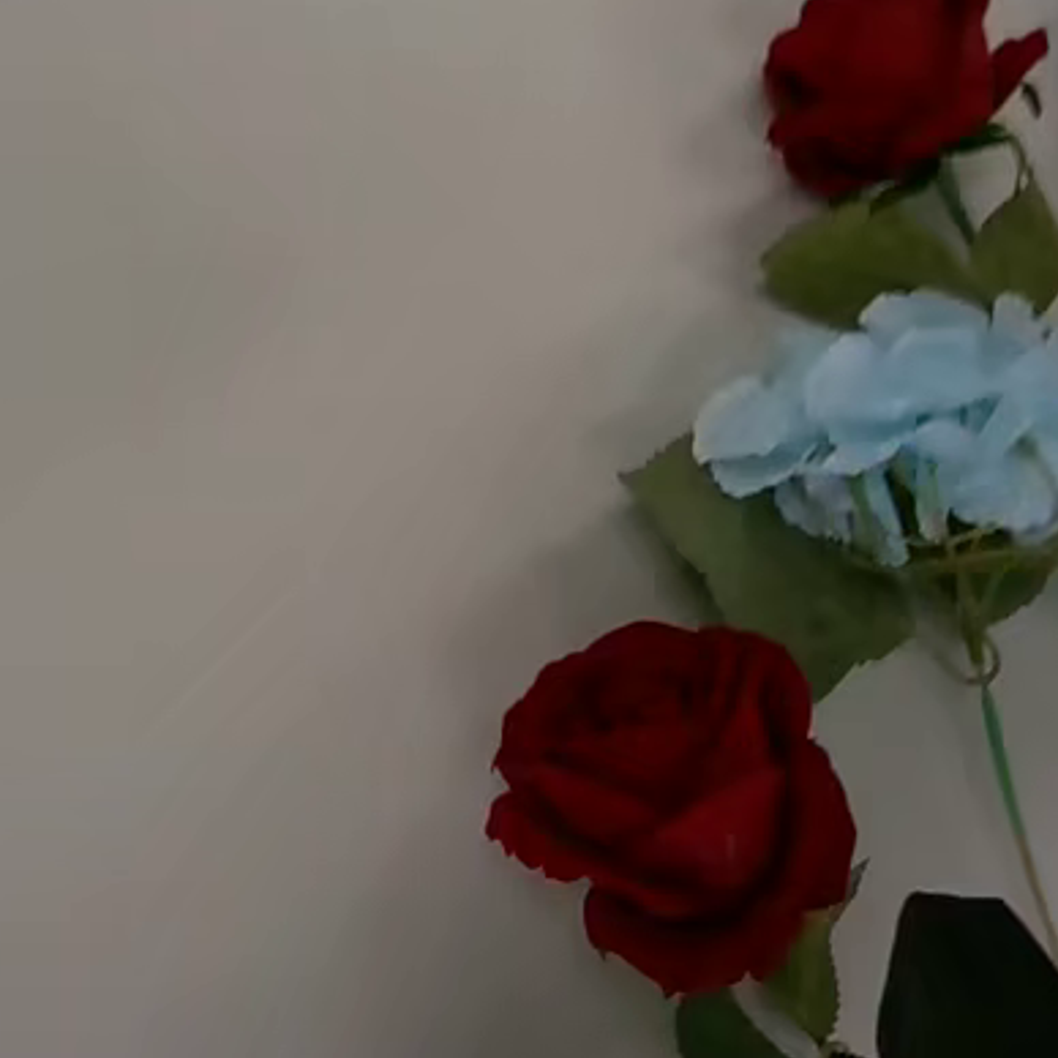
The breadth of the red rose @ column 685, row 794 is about 3.2 in.
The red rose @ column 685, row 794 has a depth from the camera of 9.6 in.
